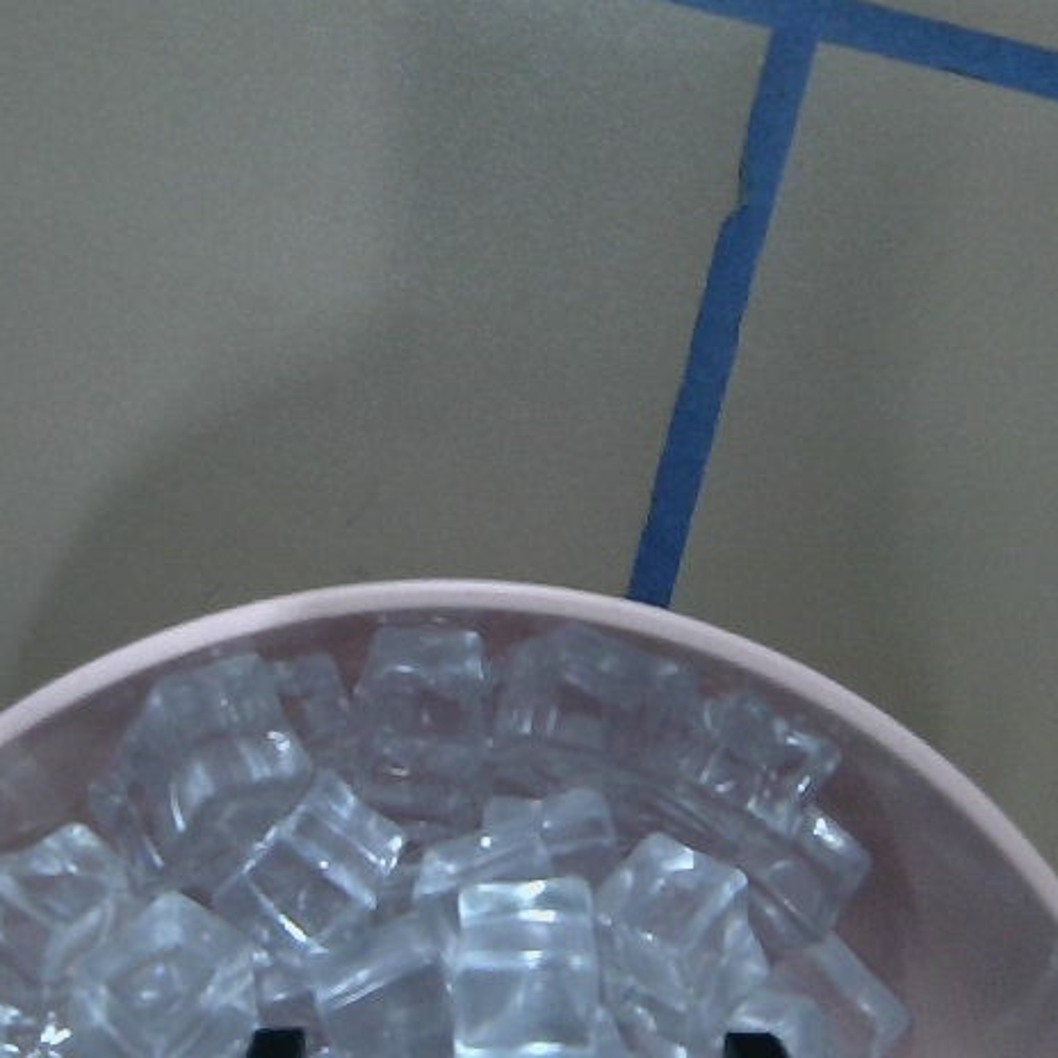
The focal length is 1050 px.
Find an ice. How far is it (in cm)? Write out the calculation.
Position in the image: (527, 988)
Edges: (454, 966), (596, 966)
Apparent span = 596 - 454 = 142 px
Real span ~ 2.3 cm
Depth = focal length * real span / apparent span = 1050 * 2.3 / 142 = 17.0 cm
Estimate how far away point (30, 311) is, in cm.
22.9
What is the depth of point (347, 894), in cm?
17.8
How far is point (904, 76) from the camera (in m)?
0.226
